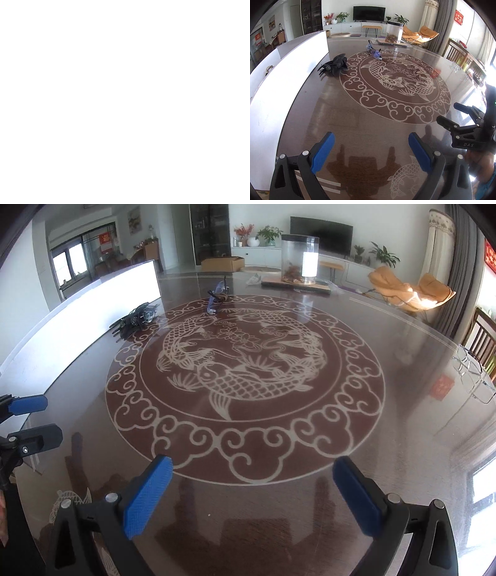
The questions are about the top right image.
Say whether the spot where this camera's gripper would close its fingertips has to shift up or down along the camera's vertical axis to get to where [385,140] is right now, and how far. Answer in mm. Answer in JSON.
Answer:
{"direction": "down", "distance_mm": 21}

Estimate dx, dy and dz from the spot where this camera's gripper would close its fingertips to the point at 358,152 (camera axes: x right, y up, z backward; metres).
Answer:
(-0.018, -0.036, -0.005)

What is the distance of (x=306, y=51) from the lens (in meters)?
0.184

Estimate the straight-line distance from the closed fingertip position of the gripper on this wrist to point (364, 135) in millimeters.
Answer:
26

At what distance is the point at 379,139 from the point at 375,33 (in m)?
2.784

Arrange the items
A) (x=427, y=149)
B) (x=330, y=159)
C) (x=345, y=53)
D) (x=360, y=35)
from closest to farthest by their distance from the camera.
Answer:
(x=427, y=149), (x=330, y=159), (x=345, y=53), (x=360, y=35)

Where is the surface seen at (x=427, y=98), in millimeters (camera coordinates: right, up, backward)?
(148, 23, -212)

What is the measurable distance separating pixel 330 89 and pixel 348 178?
0.183m

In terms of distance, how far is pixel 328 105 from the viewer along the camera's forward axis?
17.9cm

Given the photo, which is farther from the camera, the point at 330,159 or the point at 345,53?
the point at 345,53

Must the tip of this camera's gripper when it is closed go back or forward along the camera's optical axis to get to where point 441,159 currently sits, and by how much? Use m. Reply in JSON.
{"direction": "back", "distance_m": 0.076}

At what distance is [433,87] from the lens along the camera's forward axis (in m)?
0.239

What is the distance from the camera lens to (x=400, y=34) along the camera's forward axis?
1.164 ft

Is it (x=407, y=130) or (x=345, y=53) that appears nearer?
(x=407, y=130)

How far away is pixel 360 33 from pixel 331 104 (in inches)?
112.08

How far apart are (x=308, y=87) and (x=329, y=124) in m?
0.126

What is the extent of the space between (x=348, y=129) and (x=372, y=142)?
4.4 centimetres

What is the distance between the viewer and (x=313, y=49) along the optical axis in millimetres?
212

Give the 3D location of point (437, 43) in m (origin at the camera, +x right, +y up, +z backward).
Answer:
(1.725, 1.649, -1.575)

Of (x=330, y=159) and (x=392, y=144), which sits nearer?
(x=330, y=159)

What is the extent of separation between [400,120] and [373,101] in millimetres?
66

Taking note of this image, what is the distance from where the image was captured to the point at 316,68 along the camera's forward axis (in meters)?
0.250

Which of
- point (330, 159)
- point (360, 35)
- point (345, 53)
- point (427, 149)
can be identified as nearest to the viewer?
point (427, 149)

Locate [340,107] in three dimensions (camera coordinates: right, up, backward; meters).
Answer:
(-0.059, -0.001, -0.178)

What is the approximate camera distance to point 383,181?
4.35 inches

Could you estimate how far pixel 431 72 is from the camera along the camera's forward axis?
0.292m

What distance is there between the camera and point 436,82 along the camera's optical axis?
0.258 meters
